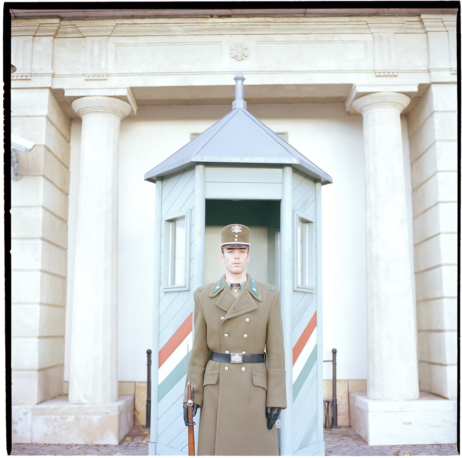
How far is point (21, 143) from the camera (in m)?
6.73
